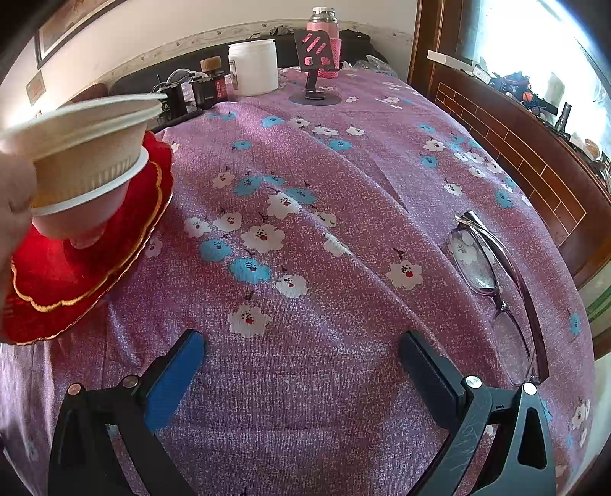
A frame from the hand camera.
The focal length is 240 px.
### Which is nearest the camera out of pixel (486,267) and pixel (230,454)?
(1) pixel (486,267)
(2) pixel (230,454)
(2)

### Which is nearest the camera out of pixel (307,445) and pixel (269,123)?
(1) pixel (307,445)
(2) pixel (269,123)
(1)

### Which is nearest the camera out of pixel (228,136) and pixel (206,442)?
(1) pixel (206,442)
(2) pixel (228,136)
(1)

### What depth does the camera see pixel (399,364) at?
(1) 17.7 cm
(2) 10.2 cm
(2)

